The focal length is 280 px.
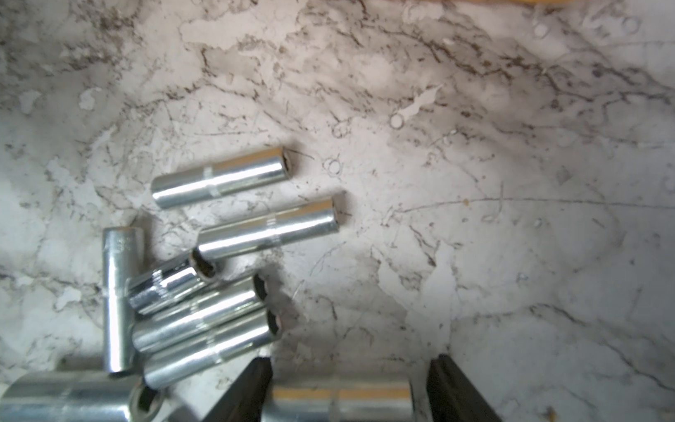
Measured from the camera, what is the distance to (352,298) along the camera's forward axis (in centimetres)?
9.9

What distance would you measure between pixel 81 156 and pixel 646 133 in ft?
0.670

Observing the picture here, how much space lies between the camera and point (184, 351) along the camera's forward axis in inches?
3.84

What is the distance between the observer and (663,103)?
0.284 ft

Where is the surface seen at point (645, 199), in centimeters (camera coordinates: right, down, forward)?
(10.3, -0.3, 8.7)

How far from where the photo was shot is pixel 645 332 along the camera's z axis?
86 millimetres

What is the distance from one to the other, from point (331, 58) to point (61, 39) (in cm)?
10.8

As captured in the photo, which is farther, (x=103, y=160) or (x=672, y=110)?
(x=103, y=160)

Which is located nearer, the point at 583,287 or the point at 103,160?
the point at 583,287

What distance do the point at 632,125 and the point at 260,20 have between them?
133 millimetres

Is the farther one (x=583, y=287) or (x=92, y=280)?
(x=92, y=280)

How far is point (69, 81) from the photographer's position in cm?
11.6

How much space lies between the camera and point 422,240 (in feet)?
0.317

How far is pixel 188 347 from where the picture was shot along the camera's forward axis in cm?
9.7

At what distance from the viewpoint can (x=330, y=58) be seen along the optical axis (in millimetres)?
101

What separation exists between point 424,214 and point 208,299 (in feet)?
0.262

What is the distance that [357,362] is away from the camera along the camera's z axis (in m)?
0.099

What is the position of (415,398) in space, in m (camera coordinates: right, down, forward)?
(0.028, 0.062, 0.096)

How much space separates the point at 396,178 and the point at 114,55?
0.117 m

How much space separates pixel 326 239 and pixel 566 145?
0.287ft

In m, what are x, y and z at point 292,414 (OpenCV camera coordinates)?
(-0.013, 0.058, 0.083)
